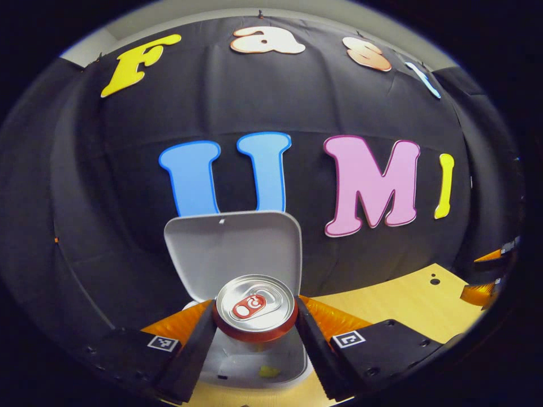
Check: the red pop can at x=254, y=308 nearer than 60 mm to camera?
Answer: no
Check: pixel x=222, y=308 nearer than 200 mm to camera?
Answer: yes
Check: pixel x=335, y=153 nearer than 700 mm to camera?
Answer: yes
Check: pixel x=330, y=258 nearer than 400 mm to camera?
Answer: no
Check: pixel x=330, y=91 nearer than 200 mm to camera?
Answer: no
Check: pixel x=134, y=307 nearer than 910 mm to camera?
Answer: yes
